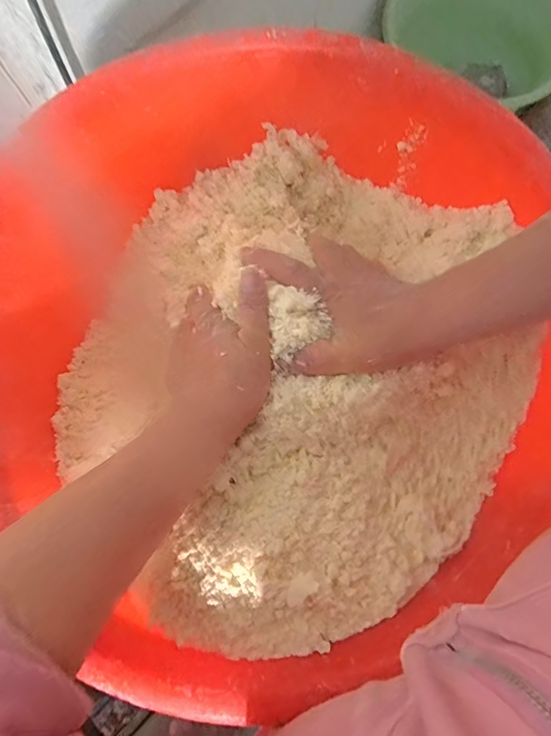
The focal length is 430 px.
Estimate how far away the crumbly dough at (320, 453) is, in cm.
36.0
